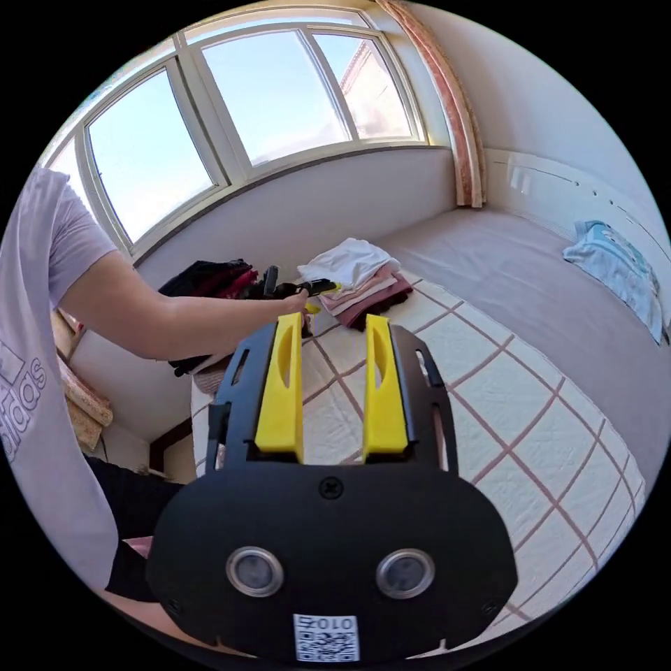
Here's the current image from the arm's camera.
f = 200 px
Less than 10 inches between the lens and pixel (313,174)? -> No.
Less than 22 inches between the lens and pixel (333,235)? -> No.
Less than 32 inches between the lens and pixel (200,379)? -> Yes.
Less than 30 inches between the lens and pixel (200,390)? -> Yes.
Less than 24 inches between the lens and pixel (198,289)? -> Yes.
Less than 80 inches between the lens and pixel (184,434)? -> Yes.
